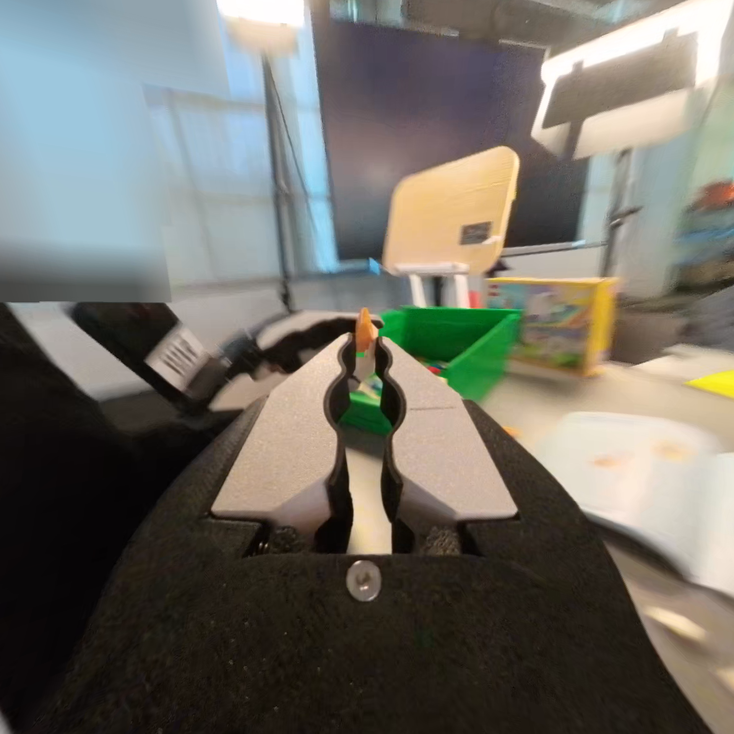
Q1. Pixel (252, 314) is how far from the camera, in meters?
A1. It's about 2.901 meters away.

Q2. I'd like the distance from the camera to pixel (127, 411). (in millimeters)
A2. I'd say 2280 millimeters.

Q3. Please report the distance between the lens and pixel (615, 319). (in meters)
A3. That's 0.596 meters.

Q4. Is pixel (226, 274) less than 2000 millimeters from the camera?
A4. nope

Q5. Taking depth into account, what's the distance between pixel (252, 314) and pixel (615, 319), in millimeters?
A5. I get 2812 millimeters.

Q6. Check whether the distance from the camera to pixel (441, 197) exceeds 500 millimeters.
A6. yep

